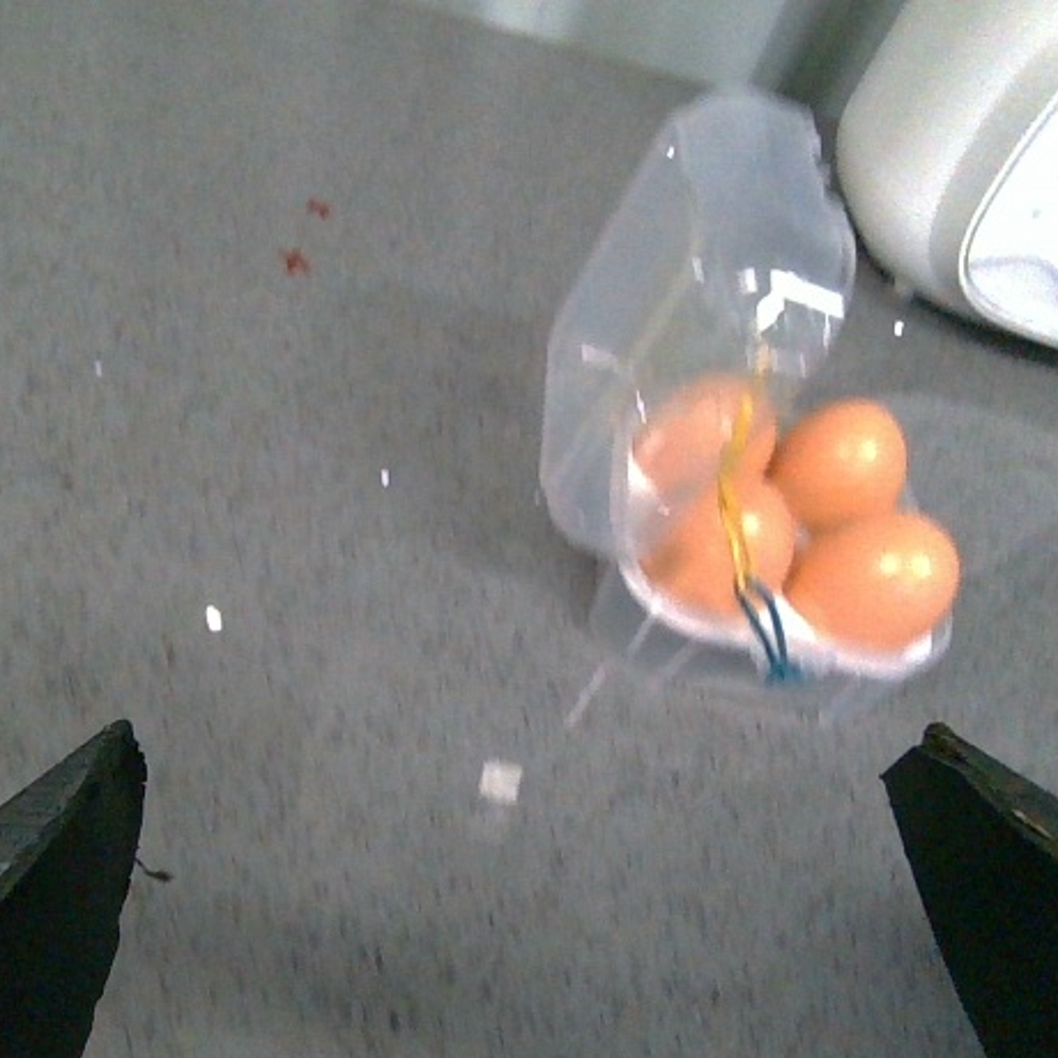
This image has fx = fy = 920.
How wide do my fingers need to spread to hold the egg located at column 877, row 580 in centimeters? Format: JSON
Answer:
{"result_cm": 4.4}
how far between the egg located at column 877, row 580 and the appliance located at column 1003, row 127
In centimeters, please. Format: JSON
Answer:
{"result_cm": 26.8}
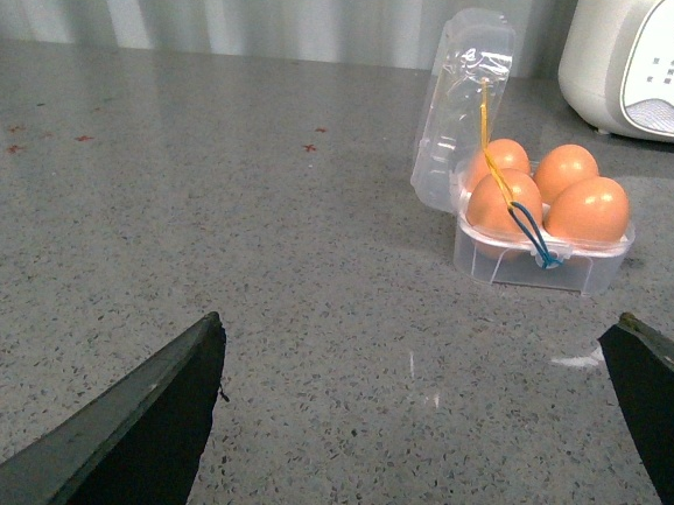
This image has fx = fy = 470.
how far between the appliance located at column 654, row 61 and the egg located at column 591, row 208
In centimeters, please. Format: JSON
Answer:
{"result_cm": 26.2}
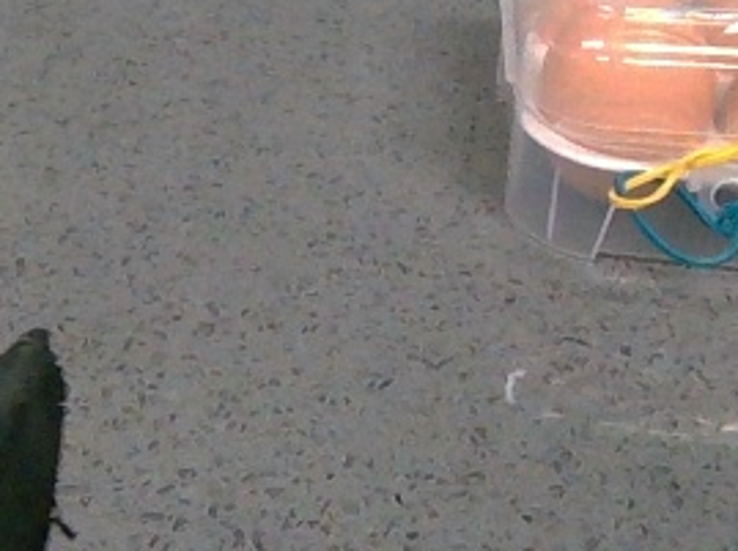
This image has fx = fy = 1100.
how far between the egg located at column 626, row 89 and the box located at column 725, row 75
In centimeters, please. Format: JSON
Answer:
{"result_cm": 2.6}
